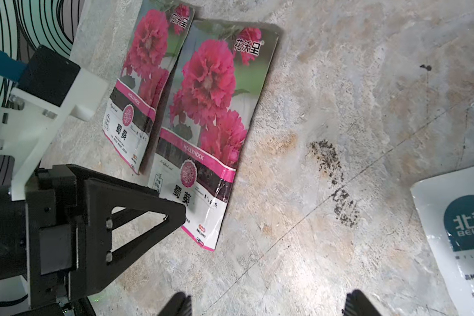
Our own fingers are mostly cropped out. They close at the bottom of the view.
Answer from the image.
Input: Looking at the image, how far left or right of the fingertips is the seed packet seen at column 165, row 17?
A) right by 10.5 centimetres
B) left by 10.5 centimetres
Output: B
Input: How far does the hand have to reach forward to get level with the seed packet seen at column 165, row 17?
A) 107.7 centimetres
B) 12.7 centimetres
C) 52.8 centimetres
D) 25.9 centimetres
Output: D
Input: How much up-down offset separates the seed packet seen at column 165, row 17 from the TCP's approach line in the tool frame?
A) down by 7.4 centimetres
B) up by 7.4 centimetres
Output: B
